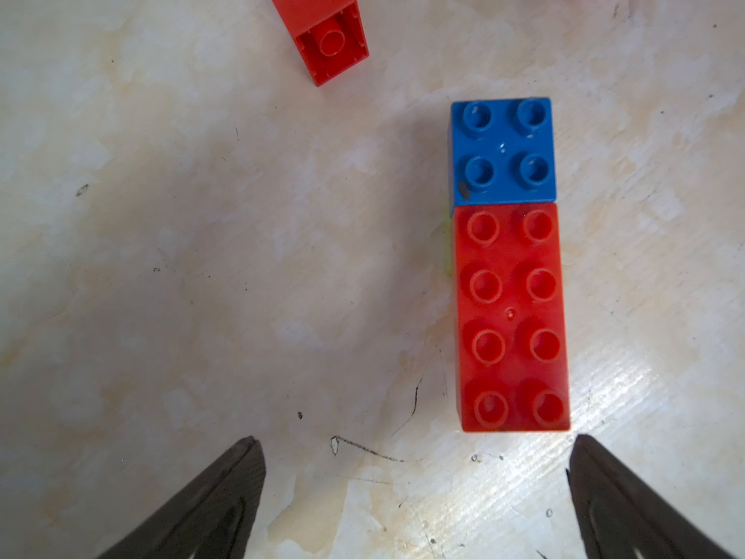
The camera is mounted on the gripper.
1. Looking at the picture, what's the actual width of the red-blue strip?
About 32 millimeters.
